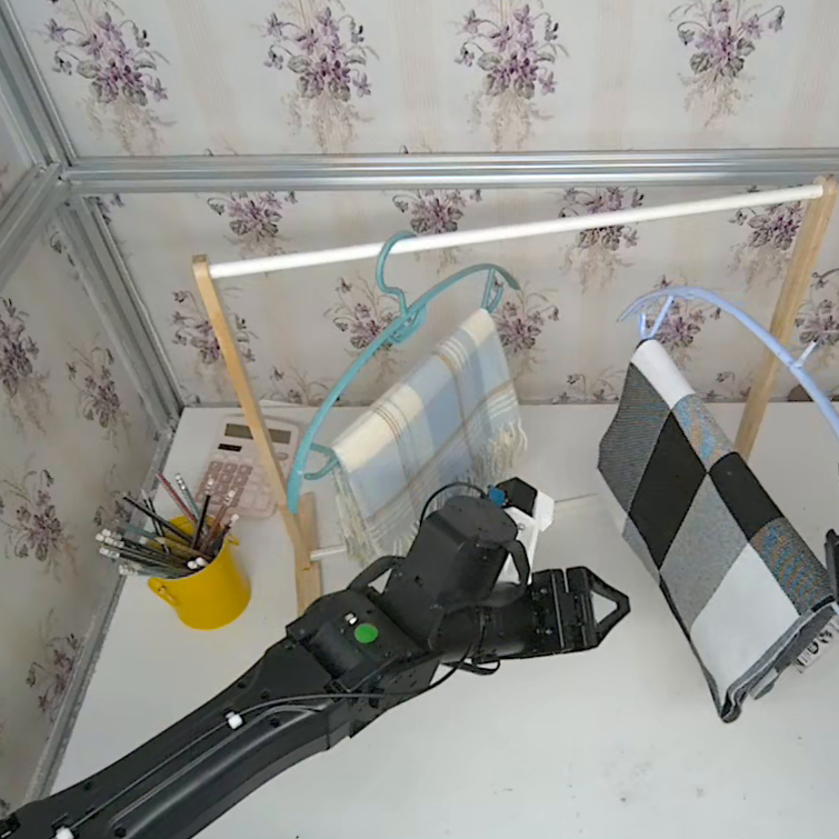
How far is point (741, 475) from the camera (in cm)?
69.5
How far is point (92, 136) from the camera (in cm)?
95.1
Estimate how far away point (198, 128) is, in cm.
95.2
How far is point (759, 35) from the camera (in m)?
0.888
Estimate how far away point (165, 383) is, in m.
1.207
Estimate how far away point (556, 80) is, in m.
0.922
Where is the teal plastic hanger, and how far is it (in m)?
(323, 467), 0.804 m
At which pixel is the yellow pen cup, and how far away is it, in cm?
(216, 596), 92.3 cm
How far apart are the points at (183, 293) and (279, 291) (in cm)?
13.7
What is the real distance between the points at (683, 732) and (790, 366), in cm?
49.3
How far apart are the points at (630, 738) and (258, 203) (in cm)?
80.3
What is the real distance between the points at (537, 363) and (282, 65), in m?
0.510
